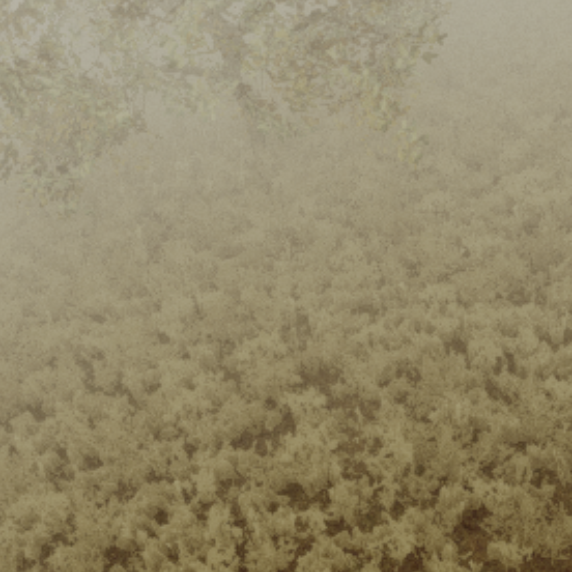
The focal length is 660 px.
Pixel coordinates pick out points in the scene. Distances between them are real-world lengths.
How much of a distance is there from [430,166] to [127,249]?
5901mm

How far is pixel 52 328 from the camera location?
11052 millimetres

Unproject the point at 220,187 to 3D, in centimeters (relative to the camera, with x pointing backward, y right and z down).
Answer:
(-1376, -141, -205)

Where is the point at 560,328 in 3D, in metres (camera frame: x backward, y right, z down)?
(-8.57, 3.38, 0.53)

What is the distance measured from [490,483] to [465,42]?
1268cm

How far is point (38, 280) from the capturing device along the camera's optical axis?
42.6 feet

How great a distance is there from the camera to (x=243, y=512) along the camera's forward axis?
738 centimetres

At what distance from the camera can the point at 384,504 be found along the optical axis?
276 inches

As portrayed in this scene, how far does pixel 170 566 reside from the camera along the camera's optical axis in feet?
23.5

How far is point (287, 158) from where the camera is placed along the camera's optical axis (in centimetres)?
1419

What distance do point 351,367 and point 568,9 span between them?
41.9 ft

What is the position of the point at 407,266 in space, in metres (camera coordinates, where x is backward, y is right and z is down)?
(-10.51, 1.84, -0.31)

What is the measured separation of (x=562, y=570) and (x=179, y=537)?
12.5ft

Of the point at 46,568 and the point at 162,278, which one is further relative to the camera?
the point at 162,278

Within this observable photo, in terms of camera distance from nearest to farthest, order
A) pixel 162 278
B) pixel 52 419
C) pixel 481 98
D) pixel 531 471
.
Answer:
pixel 531 471
pixel 52 419
pixel 162 278
pixel 481 98

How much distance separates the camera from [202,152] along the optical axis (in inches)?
581

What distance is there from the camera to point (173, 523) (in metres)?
7.24

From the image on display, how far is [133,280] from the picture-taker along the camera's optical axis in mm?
11596

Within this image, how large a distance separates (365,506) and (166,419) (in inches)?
108

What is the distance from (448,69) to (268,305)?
8751 millimetres

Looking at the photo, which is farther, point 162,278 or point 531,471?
point 162,278

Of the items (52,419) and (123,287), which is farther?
(123,287)

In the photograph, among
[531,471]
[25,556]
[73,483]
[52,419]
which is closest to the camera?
[531,471]
